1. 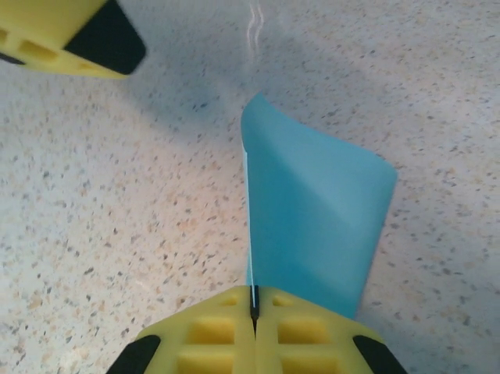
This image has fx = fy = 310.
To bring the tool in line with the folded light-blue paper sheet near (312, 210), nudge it right.
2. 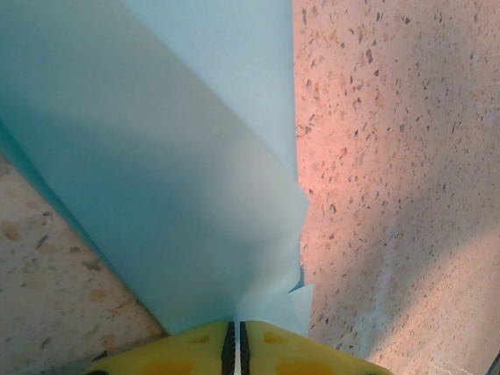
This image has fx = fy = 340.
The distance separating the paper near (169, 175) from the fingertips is 4.9 centimetres.
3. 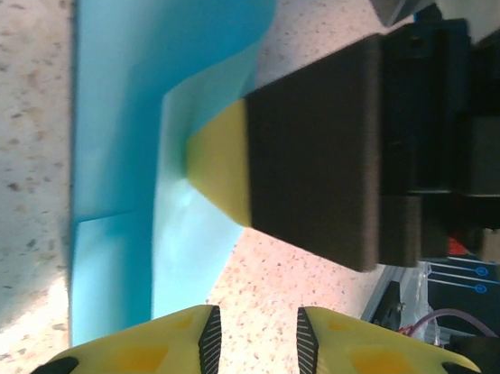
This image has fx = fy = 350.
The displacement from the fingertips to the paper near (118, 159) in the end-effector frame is 4.8 centimetres to the left, 2.9 centimetres up and 4.3 centimetres forward.
